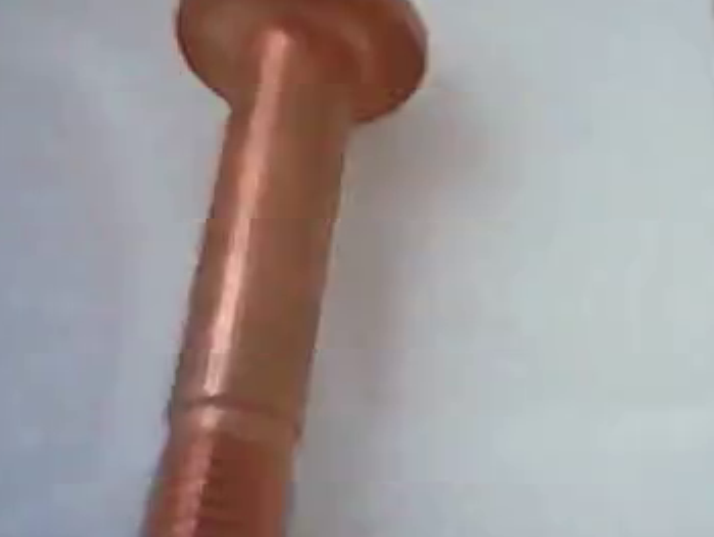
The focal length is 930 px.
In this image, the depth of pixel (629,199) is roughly 0.16 m.
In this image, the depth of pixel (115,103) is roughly 0.15 m.
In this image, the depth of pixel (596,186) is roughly 0.16 m.
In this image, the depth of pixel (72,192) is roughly 0.16 m.
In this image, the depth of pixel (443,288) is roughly 0.17 m.
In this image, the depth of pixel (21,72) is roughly 0.15 m.
